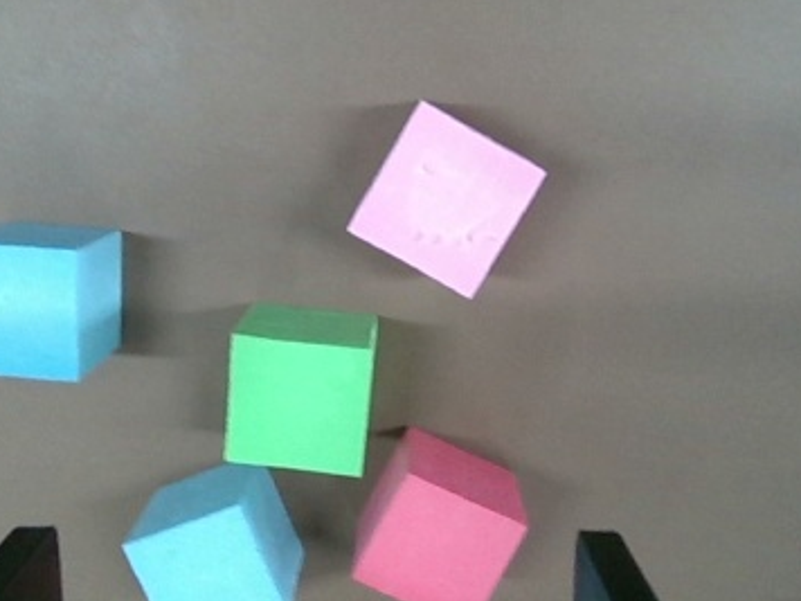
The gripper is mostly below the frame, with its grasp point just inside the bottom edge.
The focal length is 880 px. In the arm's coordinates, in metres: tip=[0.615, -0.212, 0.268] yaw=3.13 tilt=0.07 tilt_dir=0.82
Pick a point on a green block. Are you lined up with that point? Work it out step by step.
Green block: at (302, 363)
Where the gripper would land: (377, 298)
Offset right in the picture ≈ -0.031 m
Offset up in the picture ≈ -0.016 m
Picture right, in the arm's axes = (cos(yaw), sin(yaw)) = (cos(3.13), sin(3.13)) = (-1.000, 0.012)
Picture up, in the arm's axes = (-sin(yaw), cos(yaw)) = (-0.012, -1.000)
Move = offset right × picture right + offset up × picture up = -0.031 × (-1.000, 0.012) + (-0.016) × (-0.012, -1.000) = (0.031, 0.016) m
Goal = tip + move = (0.615, -0.212) + (0.031, 0.016) = (0.646, -0.196) m
Length of the move = √(0.031² + 0.016²) = 0.035 m
Lined up (within 0.02 m)? 0.035 ≥ 0.02, so no
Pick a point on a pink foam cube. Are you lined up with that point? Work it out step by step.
Pink foam cube: at (442, 208)
Where the gripper would land: (377, 298)
Offset right in the picture ≈ 0.030 m
Offset up in the picture ≈ 0.050 m
Picture right, in the arm's axes = (cos(yaw), sin(yaw)) = (cos(3.13), sin(3.13)) = (-1.000, 0.012)
Picture up, in the arm's axes = (-sin(yaw), cos(yaw)) = (-0.012, -1.000)
Move = offset right × picture right + offset up × picture up = 0.030 × (-1.000, 0.012) + 0.050 × (-0.012, -1.000) = (-0.031, -0.050) m
Goal = tip + move = (0.615, -0.212) + (-0.031, -0.050) = (0.584, -0.262) m
Length of the move = √((-0.031)² + (-0.050)²) = 0.059 m
Lined up (within 0.02 m)? 0.059 ≥ 0.02, so no
